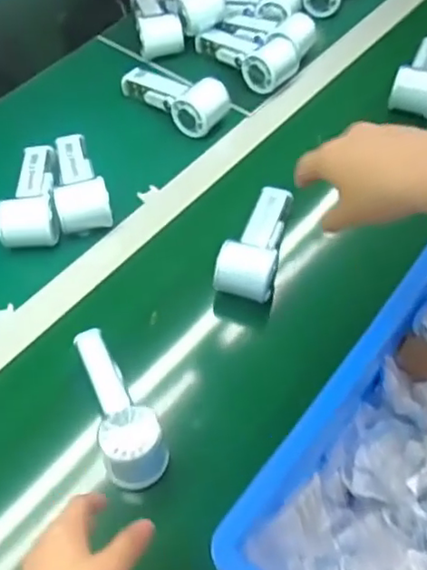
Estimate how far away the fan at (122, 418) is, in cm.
58.4
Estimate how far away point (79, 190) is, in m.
0.72
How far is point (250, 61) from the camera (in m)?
0.85
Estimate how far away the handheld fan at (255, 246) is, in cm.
67.9
